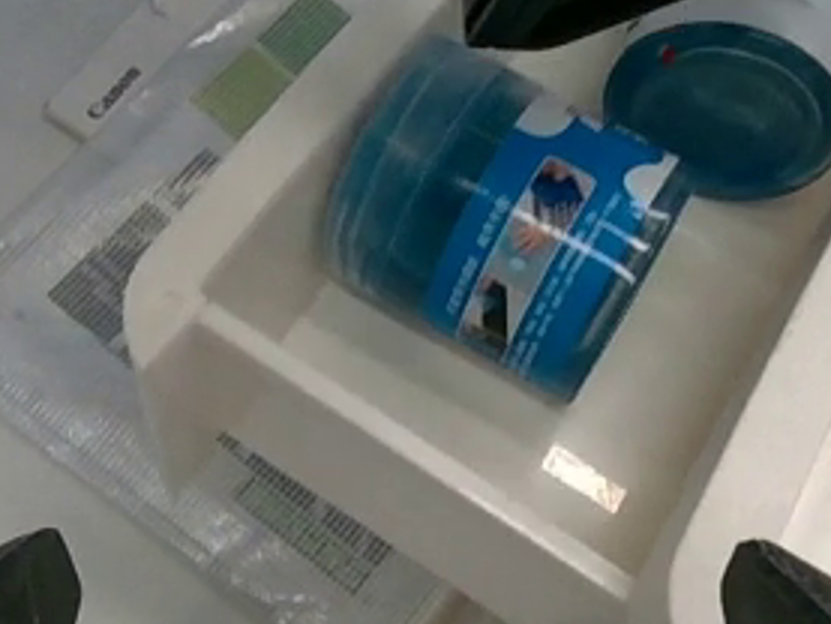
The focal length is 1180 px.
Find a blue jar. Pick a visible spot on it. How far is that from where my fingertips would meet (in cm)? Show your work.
Where the fingertips would meet: pixel (397, 566), depth: about 14.9 cm
Blue jar: pixel (502, 220), depth: about 25.4 cm
Forward = object depth - fingertip depth = 25.4 - 14.9 = 10.5 cm
Right of the fingertips: about 1.8 cm
Down from the fingertips: about -6.3 cm
Distance = sqrt(forward^2 + right^2 + down^2) = sqrt(10.5^2 + 1.8^2 + (-6.3)^2) = 12.4 cm
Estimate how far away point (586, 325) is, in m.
0.259
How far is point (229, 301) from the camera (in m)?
0.246
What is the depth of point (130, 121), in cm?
49.0
